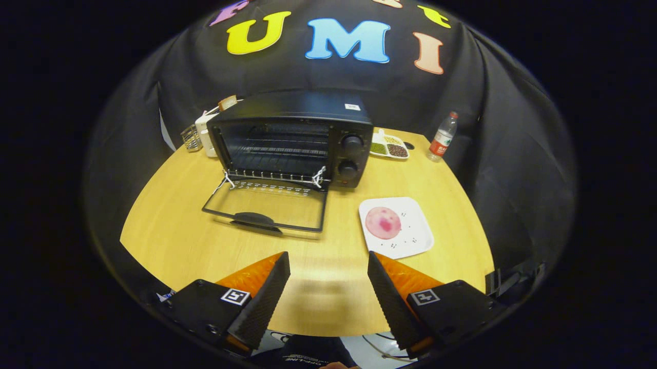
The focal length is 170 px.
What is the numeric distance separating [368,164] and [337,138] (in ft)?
0.765

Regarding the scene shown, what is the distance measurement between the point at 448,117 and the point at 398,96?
29.7 cm

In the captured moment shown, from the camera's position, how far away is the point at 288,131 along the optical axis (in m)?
0.479

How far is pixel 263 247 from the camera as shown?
0.851 ft

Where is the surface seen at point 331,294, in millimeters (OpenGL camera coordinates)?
(-3, -192, -205)

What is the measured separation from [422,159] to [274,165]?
50.5cm

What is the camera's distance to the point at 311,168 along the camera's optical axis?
39.4 cm

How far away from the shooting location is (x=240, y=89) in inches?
20.47

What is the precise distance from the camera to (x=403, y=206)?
0.359m

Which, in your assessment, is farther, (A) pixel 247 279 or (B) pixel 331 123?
(B) pixel 331 123

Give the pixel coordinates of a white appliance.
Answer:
(205, 134)

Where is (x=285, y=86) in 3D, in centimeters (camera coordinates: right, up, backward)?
(-20.1, 49.2, -55.1)

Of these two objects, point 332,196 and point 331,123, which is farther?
point 332,196

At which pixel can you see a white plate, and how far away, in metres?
(416, 236), 0.300 metres

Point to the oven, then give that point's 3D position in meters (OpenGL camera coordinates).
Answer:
[292, 136], at (-0.123, 0.180, -0.473)

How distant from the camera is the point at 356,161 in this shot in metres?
0.313

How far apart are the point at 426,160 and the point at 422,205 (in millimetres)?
272

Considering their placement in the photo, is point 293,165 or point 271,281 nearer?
point 271,281

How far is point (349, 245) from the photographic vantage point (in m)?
0.282

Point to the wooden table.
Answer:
[169,225]

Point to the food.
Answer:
(383, 223)

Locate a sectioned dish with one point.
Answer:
(389, 145)

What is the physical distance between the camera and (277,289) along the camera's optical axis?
0.095m
